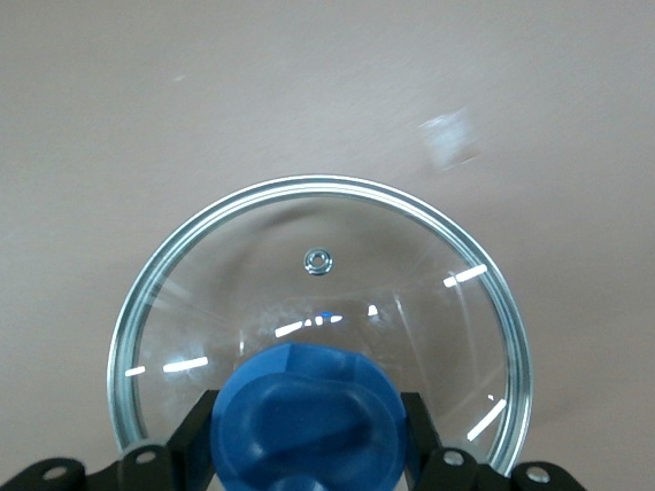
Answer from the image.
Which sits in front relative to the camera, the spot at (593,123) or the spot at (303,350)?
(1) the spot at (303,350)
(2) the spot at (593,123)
(1)
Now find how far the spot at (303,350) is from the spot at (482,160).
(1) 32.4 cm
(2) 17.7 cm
(2)
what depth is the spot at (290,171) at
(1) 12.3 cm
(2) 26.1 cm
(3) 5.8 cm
(2)
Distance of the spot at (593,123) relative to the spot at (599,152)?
1.7 cm.
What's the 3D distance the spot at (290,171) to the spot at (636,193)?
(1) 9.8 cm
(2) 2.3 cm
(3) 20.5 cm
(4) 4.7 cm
(3)
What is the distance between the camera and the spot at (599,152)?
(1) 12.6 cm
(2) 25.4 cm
(2)
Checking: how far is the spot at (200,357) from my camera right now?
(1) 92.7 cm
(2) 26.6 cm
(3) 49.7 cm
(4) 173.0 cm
(2)
